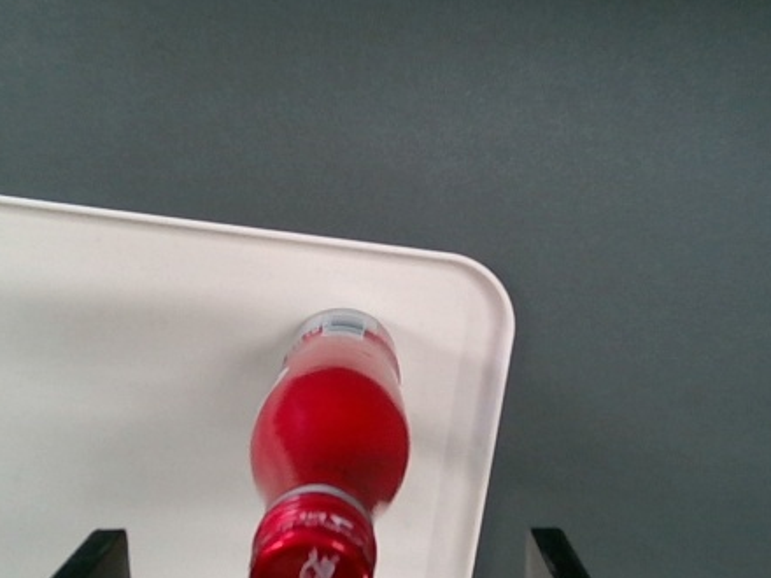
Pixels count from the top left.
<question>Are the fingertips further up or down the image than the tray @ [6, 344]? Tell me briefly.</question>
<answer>The fingertips are further down in the image.</answer>
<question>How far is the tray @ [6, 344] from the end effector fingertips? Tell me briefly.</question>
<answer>The gap is 0.235 m.</answer>
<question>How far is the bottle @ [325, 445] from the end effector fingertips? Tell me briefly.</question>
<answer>The gap is 0.029 m.</answer>
